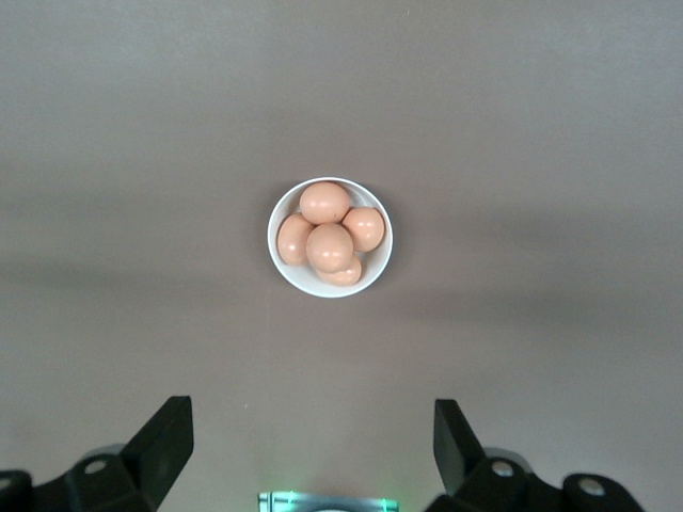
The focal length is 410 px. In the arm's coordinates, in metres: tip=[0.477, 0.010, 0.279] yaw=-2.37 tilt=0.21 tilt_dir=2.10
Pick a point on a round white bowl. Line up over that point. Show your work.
Round white bowl: pixel (303, 276)
Going straight down, the gripper lands at: (341, 248)
Offset right in the image ≈ -0.039 m
Offset up in the image ≈ -0.039 m
Image right, in the arm's axes = (cos(yaw), sin(yaw)) = (cos(-2.37), sin(-2.37)) = (-0.717, -0.697)
Image up, in the arm's axes = (-sin(yaw), cos(yaw)) = (0.697, -0.717)
Move = offset right * image right + offset up * image up = -0.039 * (-0.717, -0.697) + (-0.039) * (0.697, -0.717) = (0.001, 0.055) m
New position = tip + move = (0.477, 0.010) + (0.001, 0.055) = (0.478, 0.065) m
Length of the move = sqrt(0.001^2 + 0.055^2) = 0.055 m
Lined up before the move (within 0.02 m)? 0.055 >= 0.02, so no
